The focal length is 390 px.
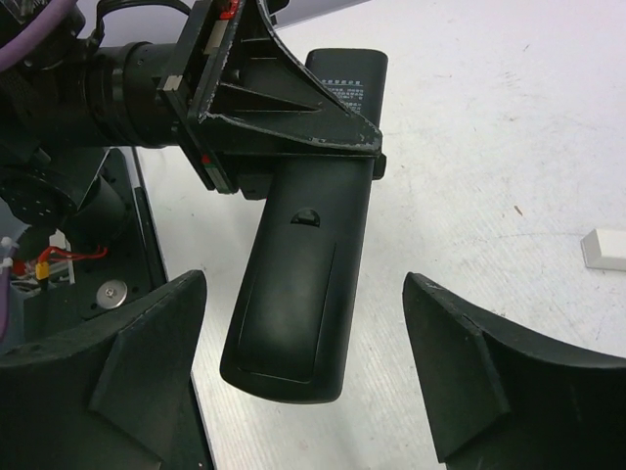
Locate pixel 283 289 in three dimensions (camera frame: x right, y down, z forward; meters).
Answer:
(-0.011, 0.021, 0.149)

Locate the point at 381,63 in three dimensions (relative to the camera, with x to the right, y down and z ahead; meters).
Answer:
(0.039, -0.094, 0.212)

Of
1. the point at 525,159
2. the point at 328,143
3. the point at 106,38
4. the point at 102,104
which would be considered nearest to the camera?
the point at 328,143

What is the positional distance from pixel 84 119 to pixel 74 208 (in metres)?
0.117

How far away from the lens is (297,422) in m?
0.304

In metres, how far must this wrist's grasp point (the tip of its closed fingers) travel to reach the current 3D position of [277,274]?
0.011

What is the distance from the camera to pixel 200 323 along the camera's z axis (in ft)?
0.478

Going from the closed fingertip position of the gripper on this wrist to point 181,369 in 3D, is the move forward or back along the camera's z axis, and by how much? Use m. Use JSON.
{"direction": "back", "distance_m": 0.025}

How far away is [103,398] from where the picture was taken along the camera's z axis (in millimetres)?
77

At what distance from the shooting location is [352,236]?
0.533ft

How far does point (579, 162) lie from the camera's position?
406mm

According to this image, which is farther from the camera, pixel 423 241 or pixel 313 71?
pixel 423 241

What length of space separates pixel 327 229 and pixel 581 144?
0.399m

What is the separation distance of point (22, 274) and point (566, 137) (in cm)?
59.2

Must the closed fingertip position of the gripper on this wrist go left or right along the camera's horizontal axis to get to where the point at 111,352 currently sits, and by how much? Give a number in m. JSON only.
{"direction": "left", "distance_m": 0.039}

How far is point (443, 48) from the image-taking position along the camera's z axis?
0.511 m

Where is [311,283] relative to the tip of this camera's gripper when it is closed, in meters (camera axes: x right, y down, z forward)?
(0.003, 0.001, 0.001)

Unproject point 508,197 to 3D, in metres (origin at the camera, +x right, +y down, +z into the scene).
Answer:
(0.202, -0.037, 0.391)

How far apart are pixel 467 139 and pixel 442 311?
14.76 inches

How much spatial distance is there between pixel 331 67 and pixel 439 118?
0.918 feet

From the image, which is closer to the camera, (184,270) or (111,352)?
(111,352)

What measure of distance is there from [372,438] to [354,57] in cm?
27.0

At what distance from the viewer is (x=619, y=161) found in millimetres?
403

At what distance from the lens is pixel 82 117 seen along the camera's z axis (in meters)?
0.213

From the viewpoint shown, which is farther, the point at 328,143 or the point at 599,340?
the point at 599,340

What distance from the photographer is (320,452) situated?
0.293 metres

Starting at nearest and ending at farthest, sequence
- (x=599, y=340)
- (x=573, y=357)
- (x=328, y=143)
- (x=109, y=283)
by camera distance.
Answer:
(x=573, y=357), (x=328, y=143), (x=599, y=340), (x=109, y=283)
